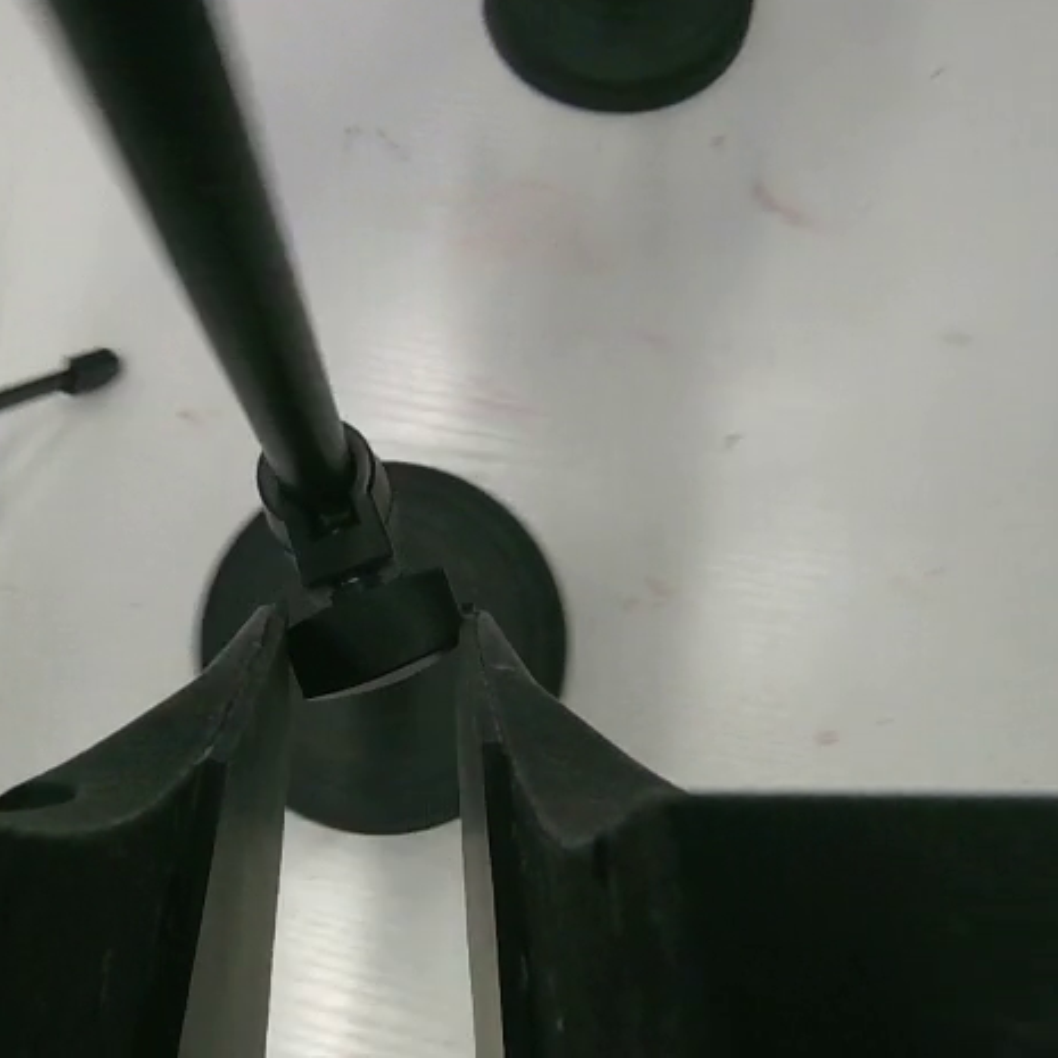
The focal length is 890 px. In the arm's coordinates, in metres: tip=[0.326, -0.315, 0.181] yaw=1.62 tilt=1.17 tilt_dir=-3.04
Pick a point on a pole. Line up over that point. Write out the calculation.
Pole: at (135, 23)
Going straight down, the gripper lands at: (460, 714)
Gap right in the image ≈ -0.002 m
Gap up in the image ≈ 0.027 m
Image right, in the arm's axes = (cos(yaw), sin(yaw)) = (cos(1.62), sin(1.62)) = (-0.049, 0.999)
Image up, in the arm's axes = (-sin(yaw), cos(yaw)) = (-0.999, -0.049)
Move = gap right * image right + gap up * image up = -0.002 * (-0.049, 0.999) + 0.027 * (-0.999, -0.049) = (-0.027, -0.003) m
Goal = tip + move = (0.326, -0.315) + (-0.027, -0.003) = (0.299, -0.318) m
Length of the move = sqrt((-0.027)^2 + (-0.003)^2) = 0.027 m
Lined up before the move (within 0.02 m)? 0.027 >= 0.02, so no
